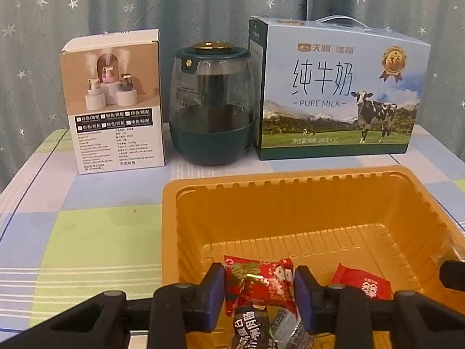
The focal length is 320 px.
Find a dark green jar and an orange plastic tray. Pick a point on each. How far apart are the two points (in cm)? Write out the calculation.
Dark green jar: pixel (210, 98), depth ≈ 39.8 cm
Orange plastic tray: pixel (376, 221), depth ≈ 36.4 cm
Gap in the image plane ≈ 25.3 cm
Depth gap = 39.8 − 36.4 = 3.4 cm
Total distance = √(gap in the image plane² + depth gap²) = √(25.3² + 3.4²) = 25.5 cm
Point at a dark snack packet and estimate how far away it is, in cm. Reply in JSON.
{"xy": [251, 342], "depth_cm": 21.4}
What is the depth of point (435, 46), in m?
0.636
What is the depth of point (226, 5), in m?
0.539
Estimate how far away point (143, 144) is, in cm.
42.5
